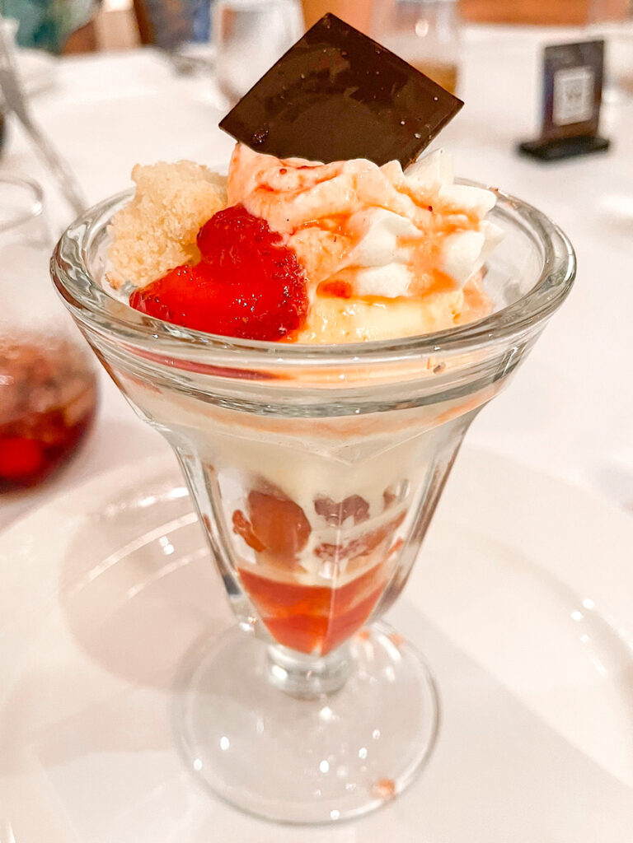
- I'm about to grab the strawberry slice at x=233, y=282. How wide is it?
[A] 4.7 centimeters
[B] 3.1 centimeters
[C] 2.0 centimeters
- [B] 3.1 centimeters
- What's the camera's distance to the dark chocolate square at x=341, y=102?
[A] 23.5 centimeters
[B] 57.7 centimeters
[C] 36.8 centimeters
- [A] 23.5 centimeters
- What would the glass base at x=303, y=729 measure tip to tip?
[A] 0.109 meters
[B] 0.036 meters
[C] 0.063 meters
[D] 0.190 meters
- [C] 0.063 meters
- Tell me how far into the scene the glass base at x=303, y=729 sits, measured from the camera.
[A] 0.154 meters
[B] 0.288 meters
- [B] 0.288 meters
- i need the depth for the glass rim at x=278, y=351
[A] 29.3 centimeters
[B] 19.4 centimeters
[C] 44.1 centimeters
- [B] 19.4 centimeters
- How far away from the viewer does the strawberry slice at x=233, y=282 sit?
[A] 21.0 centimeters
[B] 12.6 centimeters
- [A] 21.0 centimeters
